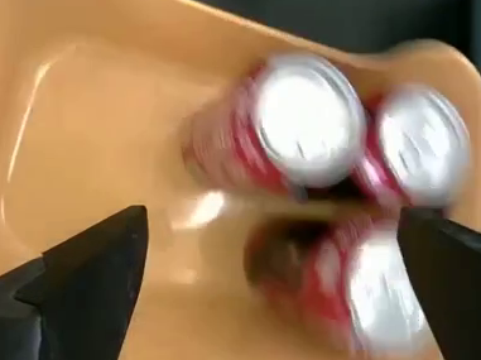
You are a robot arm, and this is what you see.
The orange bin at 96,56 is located 203 mm from the end effector's fingertips.
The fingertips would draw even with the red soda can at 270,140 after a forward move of 63 mm.
